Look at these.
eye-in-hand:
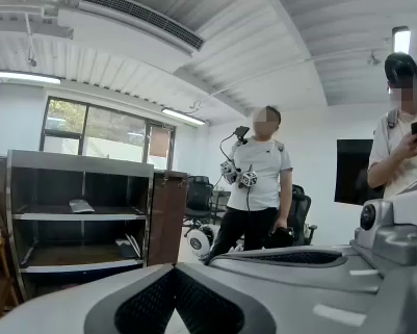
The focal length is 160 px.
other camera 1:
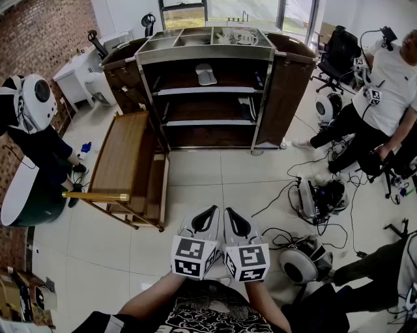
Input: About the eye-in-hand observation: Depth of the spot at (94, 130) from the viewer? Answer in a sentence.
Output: The z-distance from the camera to the spot at (94, 130) is 10.3 ft.
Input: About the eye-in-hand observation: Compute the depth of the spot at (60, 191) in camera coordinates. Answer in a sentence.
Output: Relative to the camera, the spot at (60, 191) sits at a depth of 2.6 ft.
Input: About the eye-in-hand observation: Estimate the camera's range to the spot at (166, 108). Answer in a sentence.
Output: The distance from the camera to the spot at (166, 108) comes out to 10.7 ft.
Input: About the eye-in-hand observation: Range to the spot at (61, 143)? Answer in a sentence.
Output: Judging by eye, the spot at (61, 143) is 8.4 ft from the camera.
